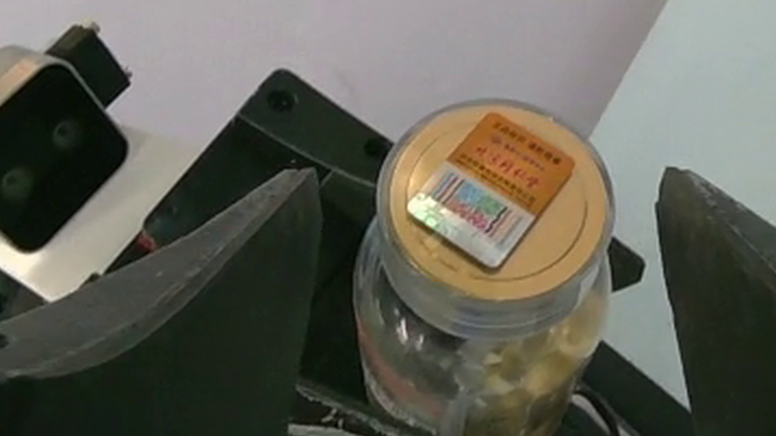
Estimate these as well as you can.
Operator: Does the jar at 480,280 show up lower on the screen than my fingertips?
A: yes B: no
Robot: A
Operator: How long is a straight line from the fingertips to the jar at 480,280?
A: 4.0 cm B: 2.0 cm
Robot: B
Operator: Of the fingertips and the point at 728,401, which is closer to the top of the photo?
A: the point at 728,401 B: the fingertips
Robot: B
